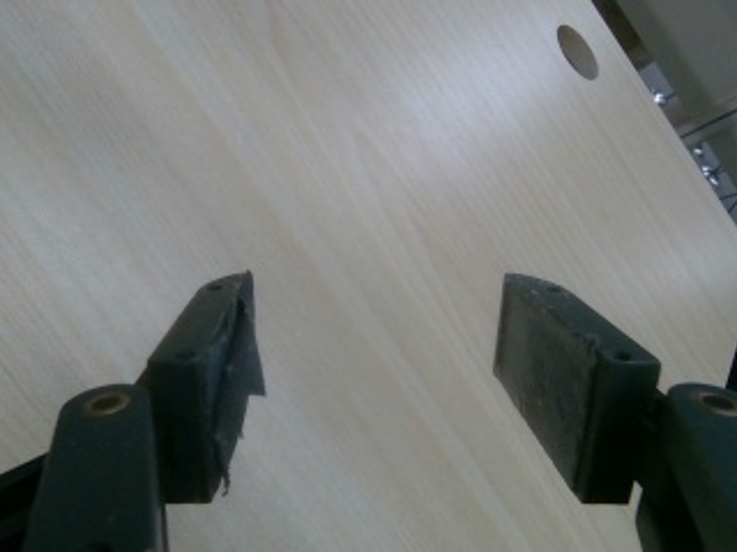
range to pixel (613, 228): 360 mm
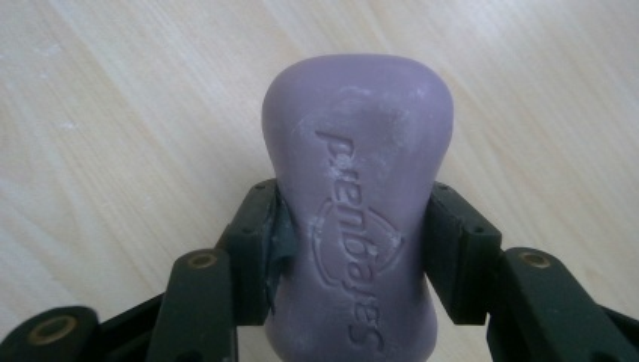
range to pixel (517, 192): 195 mm
